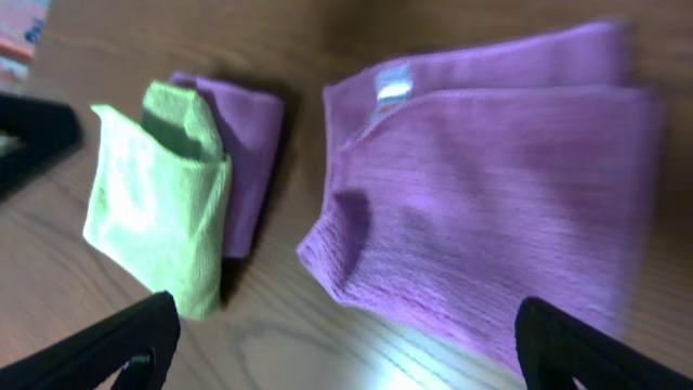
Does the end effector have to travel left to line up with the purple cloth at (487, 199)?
No
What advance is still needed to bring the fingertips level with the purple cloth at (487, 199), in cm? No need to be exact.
9
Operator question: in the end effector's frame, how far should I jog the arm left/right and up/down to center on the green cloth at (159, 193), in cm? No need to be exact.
13 left / 3 down
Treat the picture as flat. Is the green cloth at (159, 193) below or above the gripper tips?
Above
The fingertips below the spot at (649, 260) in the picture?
Yes
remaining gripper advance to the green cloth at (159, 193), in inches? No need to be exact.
6
